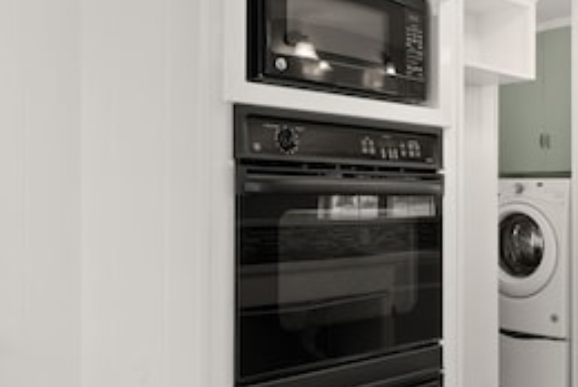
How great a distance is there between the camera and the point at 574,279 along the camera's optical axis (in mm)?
4282

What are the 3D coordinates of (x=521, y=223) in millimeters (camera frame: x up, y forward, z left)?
(-184, 4612, -1429)

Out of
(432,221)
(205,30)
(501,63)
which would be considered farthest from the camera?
(501,63)

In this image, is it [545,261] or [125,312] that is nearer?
[125,312]

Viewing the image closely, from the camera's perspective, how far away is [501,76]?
3511 millimetres

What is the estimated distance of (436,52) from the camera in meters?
2.39

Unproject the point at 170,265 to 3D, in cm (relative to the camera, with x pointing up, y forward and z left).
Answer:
(-18, 198, 28)

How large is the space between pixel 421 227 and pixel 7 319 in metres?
1.17

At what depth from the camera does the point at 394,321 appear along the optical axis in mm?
2242

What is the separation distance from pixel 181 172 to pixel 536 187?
305cm

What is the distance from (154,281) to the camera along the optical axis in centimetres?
204

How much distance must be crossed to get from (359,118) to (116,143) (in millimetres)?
654

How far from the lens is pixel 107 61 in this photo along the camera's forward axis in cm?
226

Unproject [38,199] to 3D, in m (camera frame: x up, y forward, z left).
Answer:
(-0.02, 2.30, 0.68)

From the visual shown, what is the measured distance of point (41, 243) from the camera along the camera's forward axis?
230 cm

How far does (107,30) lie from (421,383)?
4.41 ft

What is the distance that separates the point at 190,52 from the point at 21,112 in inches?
24.3

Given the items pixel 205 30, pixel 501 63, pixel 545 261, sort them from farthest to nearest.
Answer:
pixel 545 261, pixel 501 63, pixel 205 30

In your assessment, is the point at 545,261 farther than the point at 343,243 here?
Yes

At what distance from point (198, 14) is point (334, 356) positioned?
93 cm

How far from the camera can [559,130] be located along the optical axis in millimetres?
4434

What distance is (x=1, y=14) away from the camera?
2.26 metres
